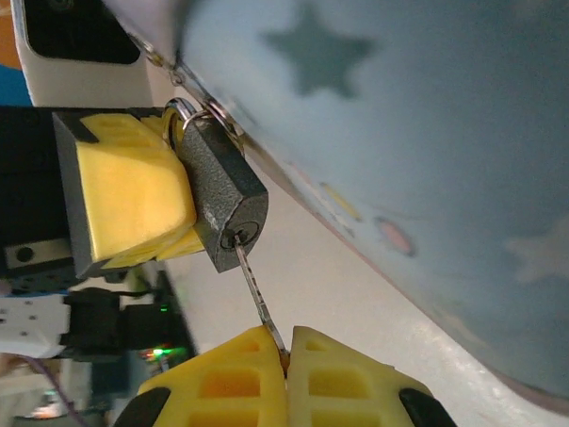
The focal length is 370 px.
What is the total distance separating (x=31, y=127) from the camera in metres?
0.133

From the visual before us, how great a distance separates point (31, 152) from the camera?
13.4cm

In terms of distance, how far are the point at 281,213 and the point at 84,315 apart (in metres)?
0.309

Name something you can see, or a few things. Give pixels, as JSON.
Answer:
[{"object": "tin", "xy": [404, 129]}]

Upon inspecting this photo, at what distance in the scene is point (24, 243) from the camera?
139 millimetres

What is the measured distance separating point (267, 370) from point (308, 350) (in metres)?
0.013

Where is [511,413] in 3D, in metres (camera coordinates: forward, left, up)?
(0.143, -0.088, -0.077)

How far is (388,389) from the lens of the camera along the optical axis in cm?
6.4

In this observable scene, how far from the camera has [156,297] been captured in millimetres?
574

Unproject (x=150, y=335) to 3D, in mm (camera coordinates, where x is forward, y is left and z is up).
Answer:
(493, 181, -164)

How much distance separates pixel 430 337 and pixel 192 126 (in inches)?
5.73

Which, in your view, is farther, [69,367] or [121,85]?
[69,367]

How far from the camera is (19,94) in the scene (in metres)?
0.583

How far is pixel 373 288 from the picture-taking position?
210 mm

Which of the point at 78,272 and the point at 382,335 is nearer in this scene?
the point at 78,272

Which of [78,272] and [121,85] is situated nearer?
[78,272]

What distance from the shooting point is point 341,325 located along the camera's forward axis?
0.755 feet

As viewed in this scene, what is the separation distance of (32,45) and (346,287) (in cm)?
19.5
